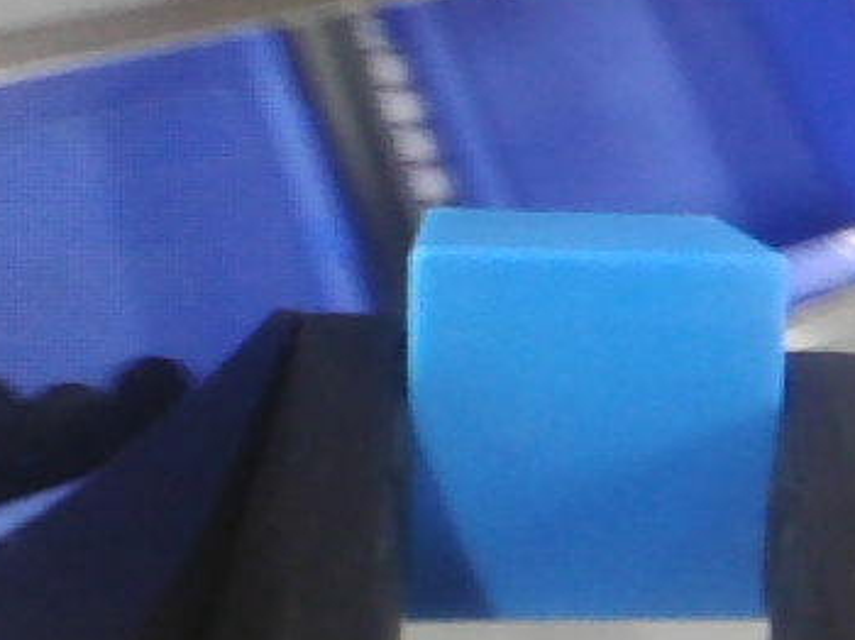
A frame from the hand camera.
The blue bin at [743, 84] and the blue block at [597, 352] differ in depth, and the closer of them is the blue block.
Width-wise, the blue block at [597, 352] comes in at 3.2 centimeters.
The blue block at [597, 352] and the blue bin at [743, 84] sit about 94.9 centimeters from each other.
